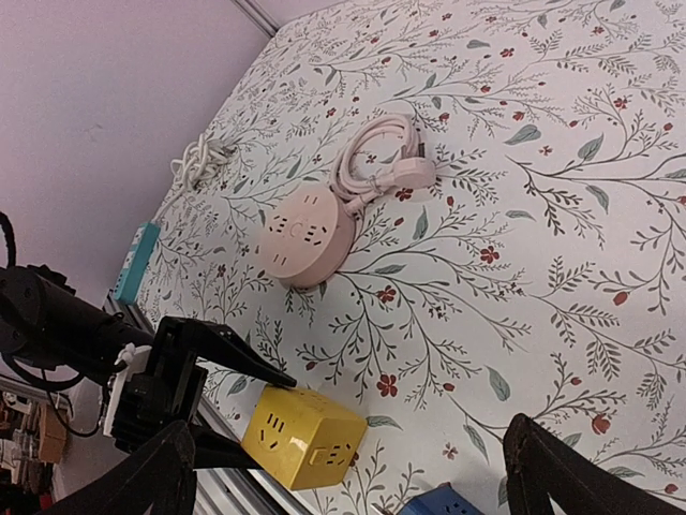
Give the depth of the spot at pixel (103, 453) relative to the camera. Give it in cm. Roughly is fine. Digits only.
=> 47
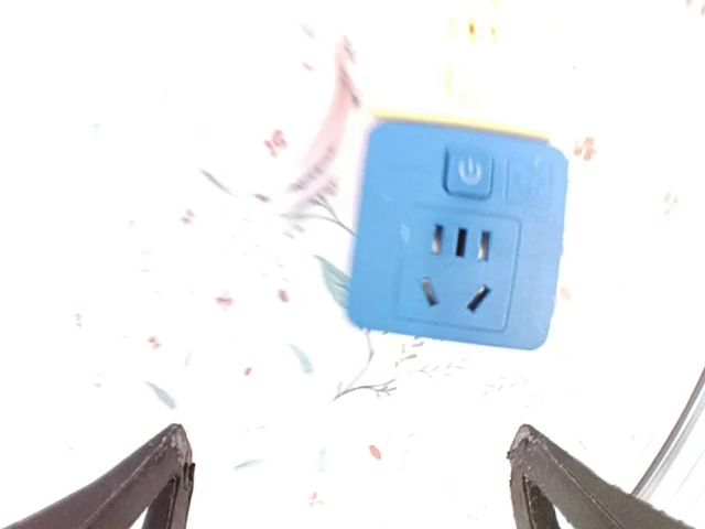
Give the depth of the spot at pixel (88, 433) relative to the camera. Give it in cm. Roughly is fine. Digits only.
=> 23
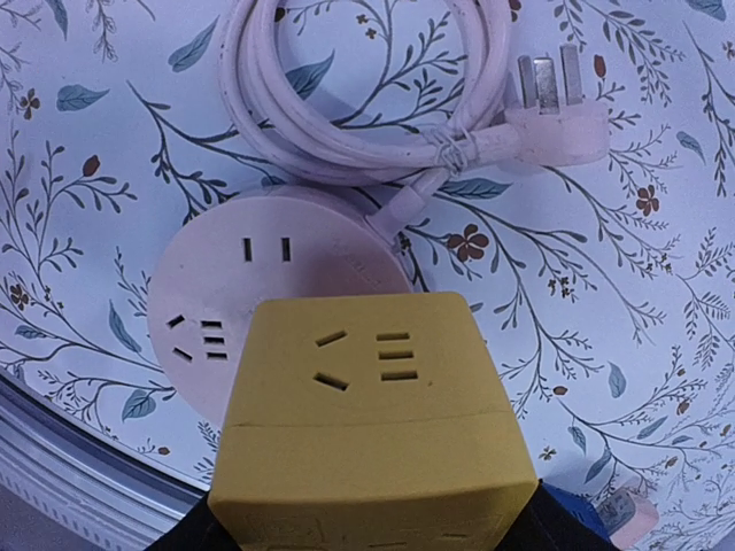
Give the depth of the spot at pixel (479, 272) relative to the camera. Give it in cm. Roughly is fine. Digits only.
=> 15
